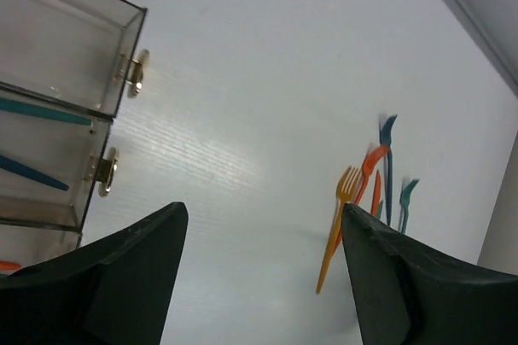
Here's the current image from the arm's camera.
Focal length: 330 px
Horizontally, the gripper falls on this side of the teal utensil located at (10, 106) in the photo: right
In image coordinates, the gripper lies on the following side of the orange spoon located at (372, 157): left.
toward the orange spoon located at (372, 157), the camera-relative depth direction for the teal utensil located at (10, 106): farther
